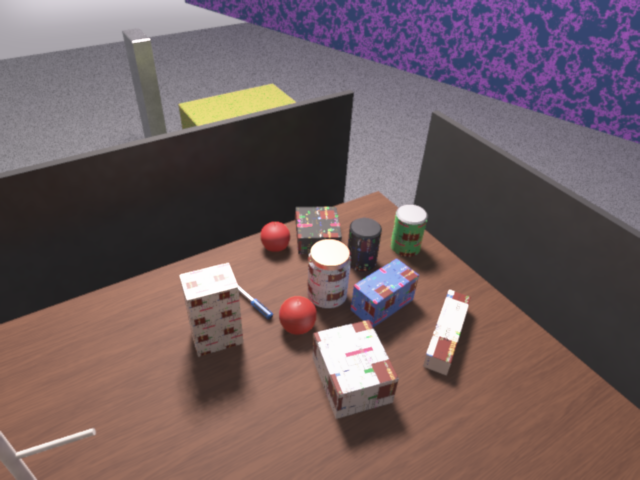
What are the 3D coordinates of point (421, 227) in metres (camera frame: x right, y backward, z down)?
(0.237, -1.166, -0.029)

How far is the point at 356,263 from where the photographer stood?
1.162 meters

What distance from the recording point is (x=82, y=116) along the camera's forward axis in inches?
141.83

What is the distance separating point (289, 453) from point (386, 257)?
0.539 metres

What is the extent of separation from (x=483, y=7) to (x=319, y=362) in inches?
146.05

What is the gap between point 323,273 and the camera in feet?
3.331

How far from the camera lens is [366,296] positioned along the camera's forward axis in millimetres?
1017

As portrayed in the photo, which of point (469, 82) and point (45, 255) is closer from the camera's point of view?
point (45, 255)

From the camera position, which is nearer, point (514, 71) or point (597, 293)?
point (597, 293)

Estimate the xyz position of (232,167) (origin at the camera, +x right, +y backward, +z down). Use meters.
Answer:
(-0.232, -1.321, -0.192)

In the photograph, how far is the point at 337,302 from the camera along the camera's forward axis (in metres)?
1.077

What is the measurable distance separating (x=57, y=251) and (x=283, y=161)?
617mm

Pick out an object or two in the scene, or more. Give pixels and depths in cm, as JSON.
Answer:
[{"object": "screwdriver", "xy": [257, 305], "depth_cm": 106.4}]

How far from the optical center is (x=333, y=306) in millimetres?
1081

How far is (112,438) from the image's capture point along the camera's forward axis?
848 millimetres

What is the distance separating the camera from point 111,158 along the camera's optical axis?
44.30 inches

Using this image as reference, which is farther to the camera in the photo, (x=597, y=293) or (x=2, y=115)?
(x=2, y=115)

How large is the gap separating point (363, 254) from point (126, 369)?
0.548m
